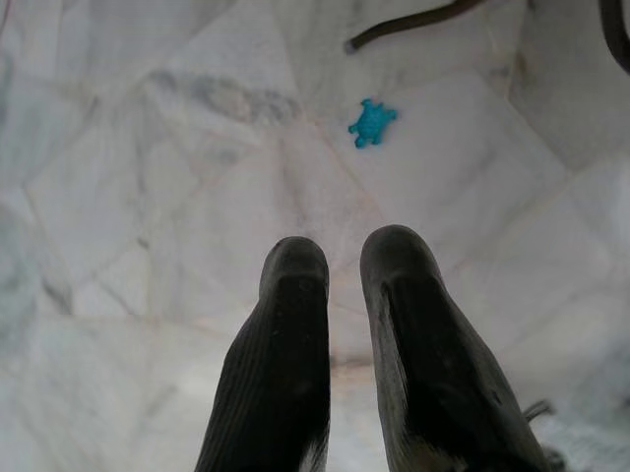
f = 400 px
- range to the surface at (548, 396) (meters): 0.611
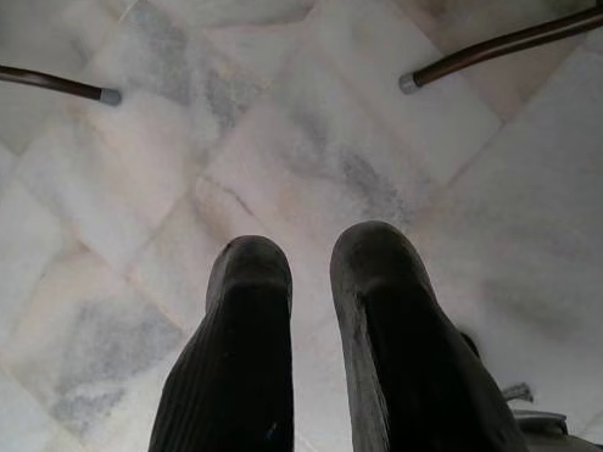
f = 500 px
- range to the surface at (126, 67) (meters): 0.769
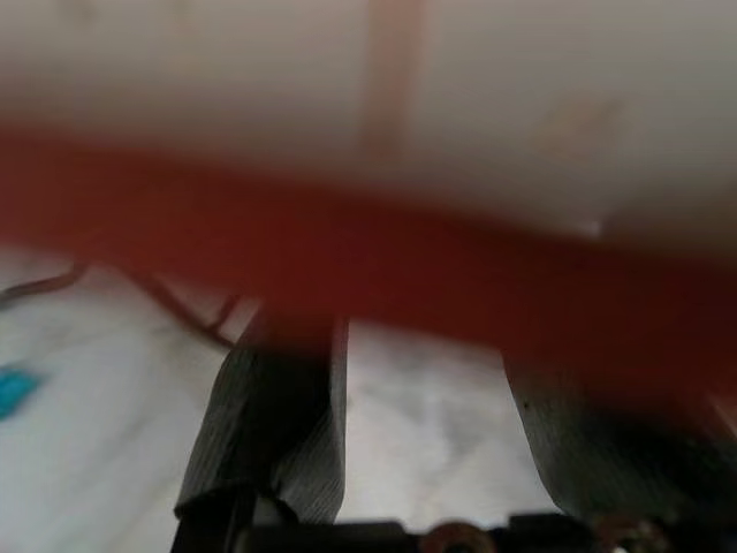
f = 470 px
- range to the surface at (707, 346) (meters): 0.073
